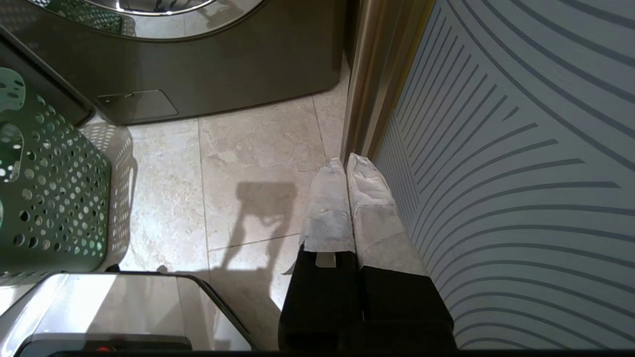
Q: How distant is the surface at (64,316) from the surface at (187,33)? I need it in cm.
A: 56.7 cm
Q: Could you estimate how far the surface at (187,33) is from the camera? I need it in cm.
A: 66.1 cm
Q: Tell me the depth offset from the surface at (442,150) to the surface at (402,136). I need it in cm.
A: 10.4 cm
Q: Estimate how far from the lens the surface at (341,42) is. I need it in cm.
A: 81.3 cm
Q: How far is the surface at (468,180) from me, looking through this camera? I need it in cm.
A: 25.4 cm
